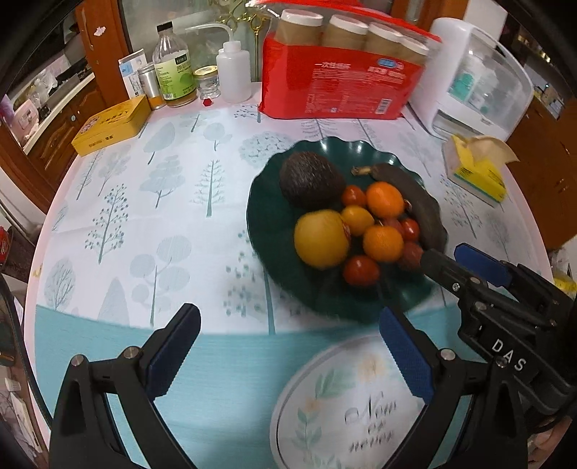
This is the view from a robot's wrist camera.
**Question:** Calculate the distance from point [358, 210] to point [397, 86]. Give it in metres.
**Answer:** 0.269m

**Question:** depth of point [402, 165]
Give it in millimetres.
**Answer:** 269mm

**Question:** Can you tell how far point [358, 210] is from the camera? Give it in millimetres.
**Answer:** 216mm

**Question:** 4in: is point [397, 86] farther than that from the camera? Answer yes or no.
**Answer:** yes

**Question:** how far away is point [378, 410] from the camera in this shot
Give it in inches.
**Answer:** 6.4in

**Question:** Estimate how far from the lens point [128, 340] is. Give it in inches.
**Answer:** 7.0in

